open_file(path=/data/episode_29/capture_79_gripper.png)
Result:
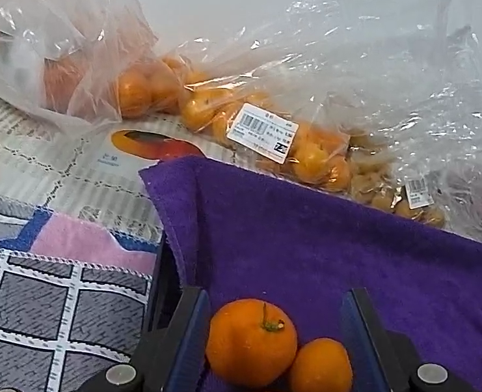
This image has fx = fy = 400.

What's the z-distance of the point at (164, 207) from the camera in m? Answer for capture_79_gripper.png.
About 0.215 m from the camera.
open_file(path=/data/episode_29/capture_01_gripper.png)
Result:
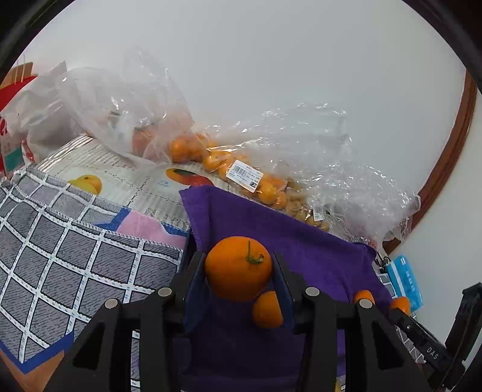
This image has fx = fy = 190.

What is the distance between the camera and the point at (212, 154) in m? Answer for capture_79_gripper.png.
The camera is 0.347 m from the point at (212, 154).
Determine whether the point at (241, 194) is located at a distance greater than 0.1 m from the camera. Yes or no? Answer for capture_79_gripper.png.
yes
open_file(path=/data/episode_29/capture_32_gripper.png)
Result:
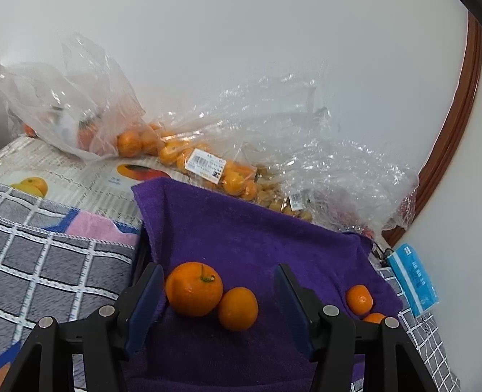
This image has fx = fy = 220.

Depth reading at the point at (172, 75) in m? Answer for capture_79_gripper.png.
Looks like 0.366 m.
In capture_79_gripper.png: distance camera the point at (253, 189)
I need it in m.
Maybe 0.268 m.
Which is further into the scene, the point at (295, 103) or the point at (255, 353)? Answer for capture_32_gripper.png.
That would be the point at (295, 103).
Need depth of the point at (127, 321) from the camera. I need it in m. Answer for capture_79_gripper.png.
That's 0.187 m.
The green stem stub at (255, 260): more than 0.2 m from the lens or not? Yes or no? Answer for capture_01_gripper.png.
no
